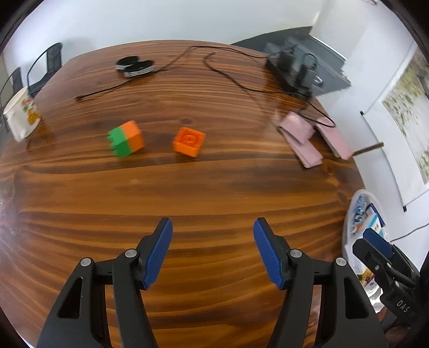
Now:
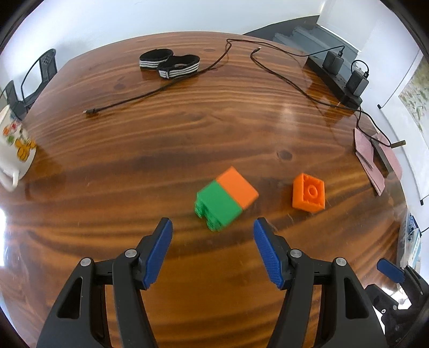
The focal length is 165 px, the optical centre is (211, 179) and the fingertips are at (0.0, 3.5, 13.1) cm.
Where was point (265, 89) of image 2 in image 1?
[198, 81]
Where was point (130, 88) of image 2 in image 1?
[105, 83]
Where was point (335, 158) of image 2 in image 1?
[245, 128]
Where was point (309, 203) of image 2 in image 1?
[181, 144]
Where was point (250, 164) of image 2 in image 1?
[156, 125]
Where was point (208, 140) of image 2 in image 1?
[136, 112]
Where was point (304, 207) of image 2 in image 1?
[179, 149]
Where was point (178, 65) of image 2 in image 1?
[140, 68]
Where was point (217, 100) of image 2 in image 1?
[154, 90]
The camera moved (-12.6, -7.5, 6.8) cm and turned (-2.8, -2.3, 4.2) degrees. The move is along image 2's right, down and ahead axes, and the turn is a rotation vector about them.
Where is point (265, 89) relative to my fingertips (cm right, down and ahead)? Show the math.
Same point in image 1: (198, 81)
Lens distortion: too large to triangulate
Depth: about 24.3 cm
Right of the camera: about 9.2 cm
Down from the camera: about -15.5 cm
Offset = (right, down, depth) - fingertips = (9.2, -15.5, 24.3) - (0.0, 3.5, 13.1) = (9.2, -19.0, 11.2) cm
Is that point where the fingertips would close? no
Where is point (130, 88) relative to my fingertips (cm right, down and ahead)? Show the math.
Same point in image 1: (105, 83)
Lens distortion: too large to triangulate
Depth: about 21.3 cm
Right of the camera: about -13.1 cm
Down from the camera: about -14.6 cm
Offset = (right, down, depth) - fingertips = (-13.1, -14.6, 21.3) - (0.0, 3.5, 13.1) = (-13.1, -18.1, 8.2) cm
Is that point where the fingertips would close? no
